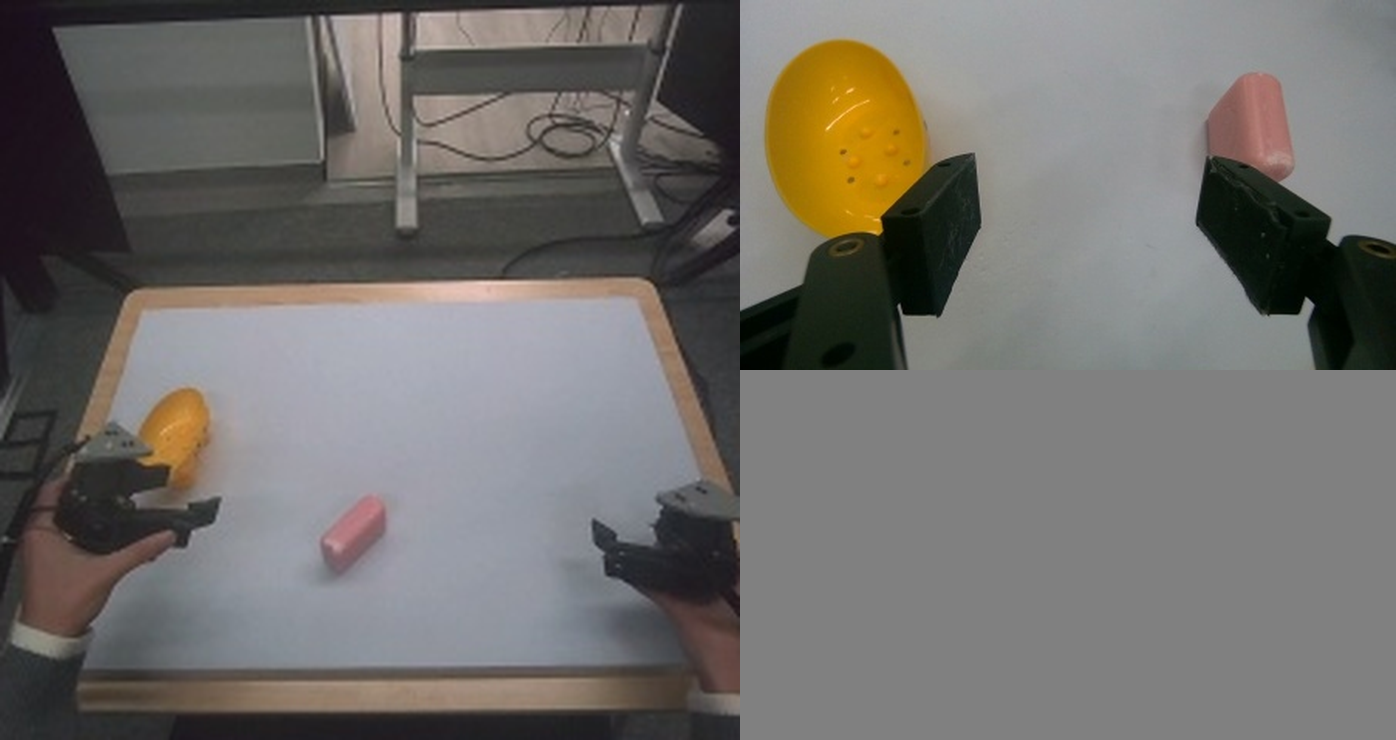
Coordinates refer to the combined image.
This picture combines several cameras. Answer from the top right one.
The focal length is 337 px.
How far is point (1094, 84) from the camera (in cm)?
27.1
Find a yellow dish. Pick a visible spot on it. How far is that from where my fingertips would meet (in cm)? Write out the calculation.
Where the fingertips would meet: pixel (1082, 170), depth ≈ 10.8 cm
Yellow dish: pixel (844, 135), depth ≈ 20.3 cm
Forward = object depth - fingertip depth = 20.3 - 10.8 = 9.5 cm
Right of the fingertips ≈ -14.1 cm
Down from the fingertips ≈ -2.6 cm
Distance = √(forward² + right² + down²) = √(9.5² + (-14.1)² + (-2.6)²) = 17.2 cm
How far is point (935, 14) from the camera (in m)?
0.287
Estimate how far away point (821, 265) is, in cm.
6.5
